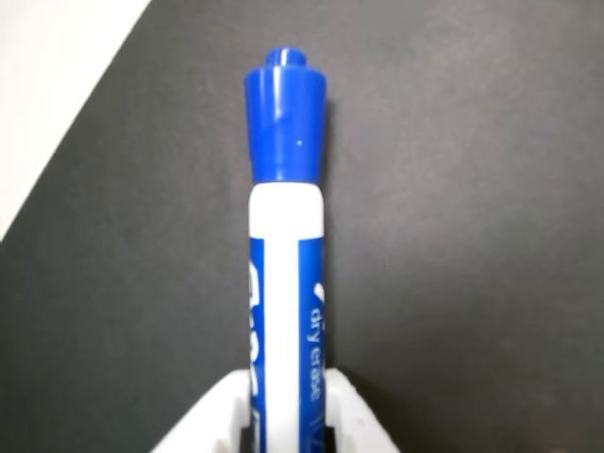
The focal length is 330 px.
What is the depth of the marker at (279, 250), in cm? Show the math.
Physical span ≈ 1.5 cm
Endpoints: (250, 250), (322, 250)
Span in the image = 322 - 250 = 72 px
Distance from the camera = focal length · physical span / span in the image = 330 · 1.5 / 72 = 6.9 cm
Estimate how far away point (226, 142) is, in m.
0.09
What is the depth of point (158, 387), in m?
0.10
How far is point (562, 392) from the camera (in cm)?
6.7
